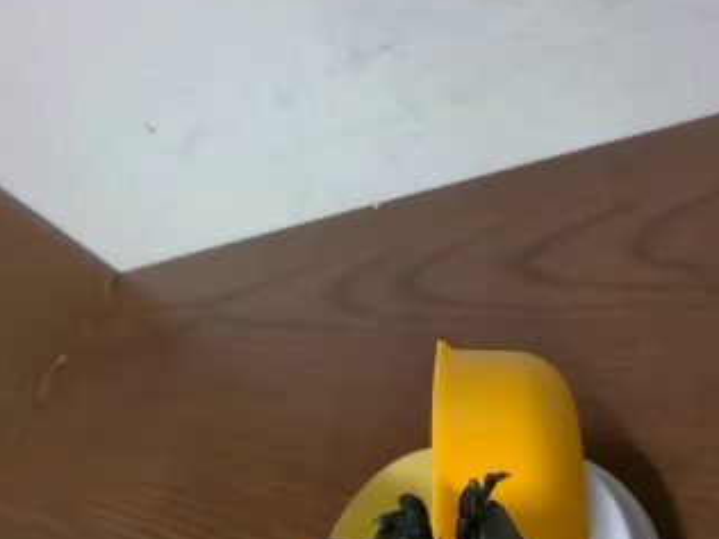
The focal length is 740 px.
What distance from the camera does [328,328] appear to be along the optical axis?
0.640m

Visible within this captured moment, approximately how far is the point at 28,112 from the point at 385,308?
47.5 centimetres

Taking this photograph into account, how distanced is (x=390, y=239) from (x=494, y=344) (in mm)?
195

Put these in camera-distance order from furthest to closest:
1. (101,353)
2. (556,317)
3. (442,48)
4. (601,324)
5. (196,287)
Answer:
1. (101,353)
2. (196,287)
3. (442,48)
4. (556,317)
5. (601,324)

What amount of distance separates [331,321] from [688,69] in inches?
13.52

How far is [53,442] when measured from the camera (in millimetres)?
875

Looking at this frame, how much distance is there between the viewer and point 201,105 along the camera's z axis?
69.7 centimetres

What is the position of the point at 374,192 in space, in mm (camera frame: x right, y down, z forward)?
(16, -72, 700)

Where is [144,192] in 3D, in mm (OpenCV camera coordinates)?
(-241, -87, 867)

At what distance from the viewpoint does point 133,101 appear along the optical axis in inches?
28.84

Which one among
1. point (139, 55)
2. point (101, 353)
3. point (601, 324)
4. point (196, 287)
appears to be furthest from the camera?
point (101, 353)

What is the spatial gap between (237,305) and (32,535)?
1.030 feet

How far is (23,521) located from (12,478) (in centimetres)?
10.1

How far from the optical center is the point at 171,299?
90.4cm

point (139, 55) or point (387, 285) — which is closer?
point (387, 285)

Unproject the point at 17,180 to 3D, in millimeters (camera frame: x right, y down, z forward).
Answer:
(-423, -109, 963)

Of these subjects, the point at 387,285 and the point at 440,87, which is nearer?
the point at 440,87

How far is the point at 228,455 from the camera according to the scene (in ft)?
2.042

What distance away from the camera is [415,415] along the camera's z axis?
503 millimetres

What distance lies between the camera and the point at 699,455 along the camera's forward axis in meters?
0.348

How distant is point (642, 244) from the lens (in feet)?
1.504

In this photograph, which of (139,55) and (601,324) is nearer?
(601,324)

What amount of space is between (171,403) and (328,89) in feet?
1.143
